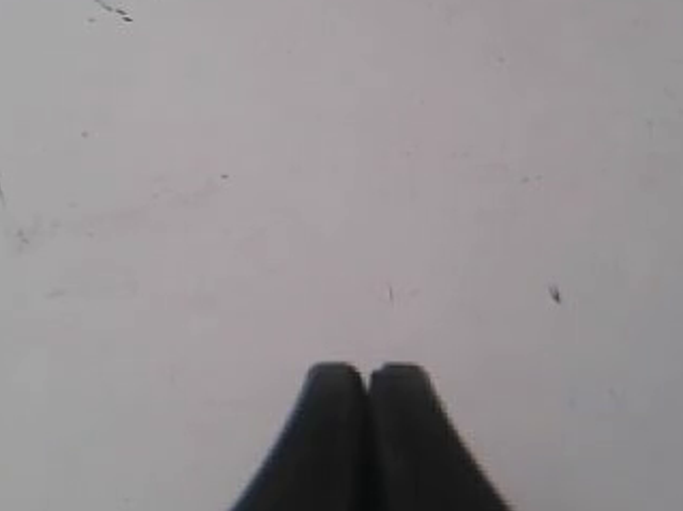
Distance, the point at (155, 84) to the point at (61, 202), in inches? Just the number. 1.8
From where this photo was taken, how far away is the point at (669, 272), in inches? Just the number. 10.4
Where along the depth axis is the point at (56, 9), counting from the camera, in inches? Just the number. 11.7
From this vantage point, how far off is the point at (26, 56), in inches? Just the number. 11.2
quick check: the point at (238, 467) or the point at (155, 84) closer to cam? point at (238, 467)
